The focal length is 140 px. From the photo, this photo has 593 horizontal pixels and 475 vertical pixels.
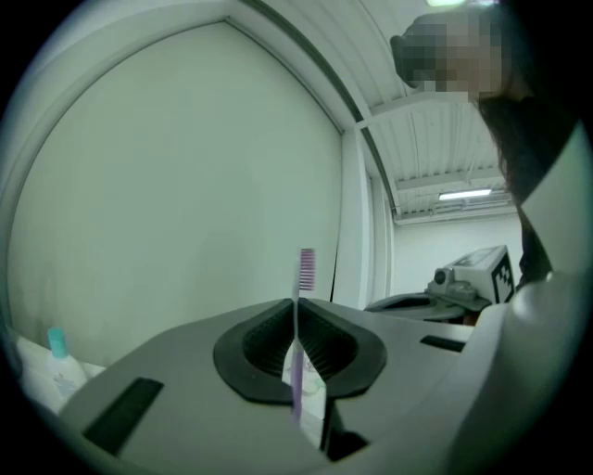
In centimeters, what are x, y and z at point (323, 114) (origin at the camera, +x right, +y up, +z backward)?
(26.1, 113.9, -106.6)

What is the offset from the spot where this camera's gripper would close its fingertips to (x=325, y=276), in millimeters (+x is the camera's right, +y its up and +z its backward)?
(182, -212, -763)

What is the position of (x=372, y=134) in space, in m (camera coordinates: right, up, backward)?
(0.927, 1.226, -1.371)

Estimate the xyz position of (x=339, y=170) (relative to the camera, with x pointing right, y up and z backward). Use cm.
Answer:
(38.5, 57.6, -114.8)

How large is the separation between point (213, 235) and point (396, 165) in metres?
2.802

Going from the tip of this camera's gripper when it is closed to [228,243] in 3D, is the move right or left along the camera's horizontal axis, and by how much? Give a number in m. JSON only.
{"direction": "left", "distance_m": 0.228}

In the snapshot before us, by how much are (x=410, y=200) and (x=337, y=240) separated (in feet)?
10.522

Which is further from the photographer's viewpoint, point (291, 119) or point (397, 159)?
point (397, 159)

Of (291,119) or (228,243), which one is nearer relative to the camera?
(228,243)

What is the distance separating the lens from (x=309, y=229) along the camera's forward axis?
2.495ft

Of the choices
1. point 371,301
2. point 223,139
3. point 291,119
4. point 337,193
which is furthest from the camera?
point 371,301

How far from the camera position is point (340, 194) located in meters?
1.115

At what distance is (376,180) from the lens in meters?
1.945

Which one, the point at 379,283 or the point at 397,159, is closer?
the point at 379,283

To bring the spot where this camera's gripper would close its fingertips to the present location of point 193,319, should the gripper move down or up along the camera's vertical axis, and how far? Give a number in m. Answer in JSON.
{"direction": "down", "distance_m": 0.194}

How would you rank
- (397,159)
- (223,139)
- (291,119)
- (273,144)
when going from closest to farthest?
(223,139), (273,144), (291,119), (397,159)

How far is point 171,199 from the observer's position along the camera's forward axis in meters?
0.303

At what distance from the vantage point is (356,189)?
3.453ft

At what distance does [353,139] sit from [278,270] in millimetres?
1437

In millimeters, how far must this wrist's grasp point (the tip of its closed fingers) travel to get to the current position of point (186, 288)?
389

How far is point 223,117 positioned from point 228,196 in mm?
327

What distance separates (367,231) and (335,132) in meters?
1.054

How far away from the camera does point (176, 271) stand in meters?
0.303

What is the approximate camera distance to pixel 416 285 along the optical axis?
9.463 feet

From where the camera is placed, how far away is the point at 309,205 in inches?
30.80

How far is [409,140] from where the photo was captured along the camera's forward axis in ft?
4.730

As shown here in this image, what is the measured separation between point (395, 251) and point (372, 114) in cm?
353.0
